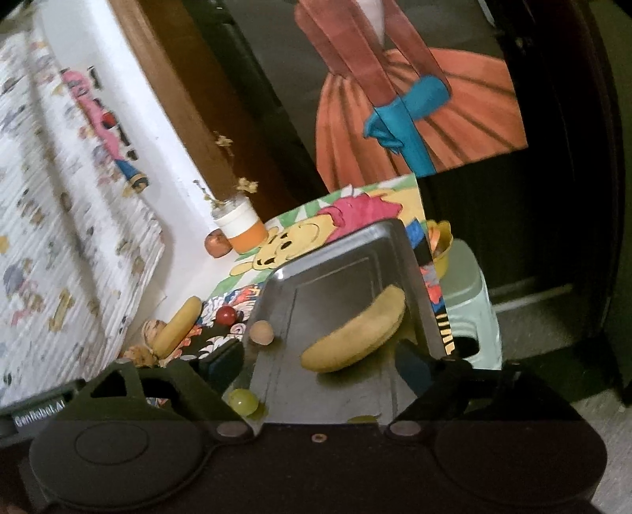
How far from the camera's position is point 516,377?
7.0 centimetres

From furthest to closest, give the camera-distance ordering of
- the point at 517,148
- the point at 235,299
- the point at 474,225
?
the point at 474,225, the point at 517,148, the point at 235,299

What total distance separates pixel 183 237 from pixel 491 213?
837mm

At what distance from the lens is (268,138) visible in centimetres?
75.9

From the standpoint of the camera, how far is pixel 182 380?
7.5 centimetres

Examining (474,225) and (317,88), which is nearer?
(317,88)

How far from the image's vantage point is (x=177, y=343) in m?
0.409

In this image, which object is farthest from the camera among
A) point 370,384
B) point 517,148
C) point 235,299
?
point 517,148

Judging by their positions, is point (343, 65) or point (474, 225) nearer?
point (343, 65)

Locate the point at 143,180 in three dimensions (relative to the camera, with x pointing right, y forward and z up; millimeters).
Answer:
(-387, 543, 203)

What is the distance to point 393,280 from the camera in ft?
0.955

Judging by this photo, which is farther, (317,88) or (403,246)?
(317,88)

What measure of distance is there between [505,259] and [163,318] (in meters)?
0.979

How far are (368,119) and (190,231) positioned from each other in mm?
524

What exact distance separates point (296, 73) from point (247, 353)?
68.4 centimetres

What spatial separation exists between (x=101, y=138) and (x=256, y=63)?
0.441m

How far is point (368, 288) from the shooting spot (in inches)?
11.96

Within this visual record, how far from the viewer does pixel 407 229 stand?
32.6 cm

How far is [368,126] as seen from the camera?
689 millimetres

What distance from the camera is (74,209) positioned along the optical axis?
0.376m

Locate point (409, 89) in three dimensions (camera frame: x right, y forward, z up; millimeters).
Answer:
(222, 604, 454)

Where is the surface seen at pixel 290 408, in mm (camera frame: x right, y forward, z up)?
(-24, 229, -114)

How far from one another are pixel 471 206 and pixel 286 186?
54.1cm
